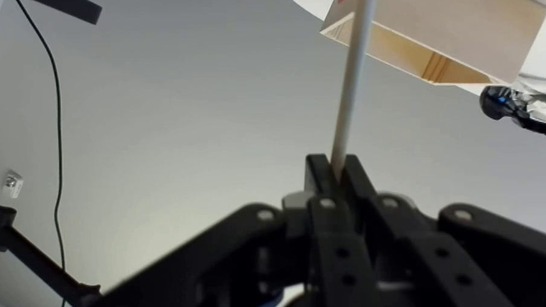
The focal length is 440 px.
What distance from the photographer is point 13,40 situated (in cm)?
290.5

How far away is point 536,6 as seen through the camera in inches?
13.24

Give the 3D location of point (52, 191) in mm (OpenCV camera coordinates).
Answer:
(-1479, 256, 2926)

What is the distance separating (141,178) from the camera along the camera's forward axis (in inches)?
111.50

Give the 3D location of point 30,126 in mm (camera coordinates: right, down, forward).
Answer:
(-1640, -184, 2919)

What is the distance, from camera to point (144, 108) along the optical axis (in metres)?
2.814

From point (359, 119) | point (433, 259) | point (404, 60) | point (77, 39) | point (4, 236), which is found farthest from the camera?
point (77, 39)

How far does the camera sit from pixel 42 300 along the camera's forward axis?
118.79 inches

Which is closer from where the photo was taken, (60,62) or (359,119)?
(359,119)

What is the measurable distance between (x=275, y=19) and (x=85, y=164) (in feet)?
5.082

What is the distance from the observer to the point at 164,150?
9.215 ft

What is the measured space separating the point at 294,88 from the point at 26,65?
1819 mm

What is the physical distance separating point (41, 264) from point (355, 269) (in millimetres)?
771

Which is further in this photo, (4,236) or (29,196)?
(29,196)

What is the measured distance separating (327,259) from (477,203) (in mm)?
2707

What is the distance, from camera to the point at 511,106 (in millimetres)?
597

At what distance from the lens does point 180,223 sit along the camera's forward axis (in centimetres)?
281.3
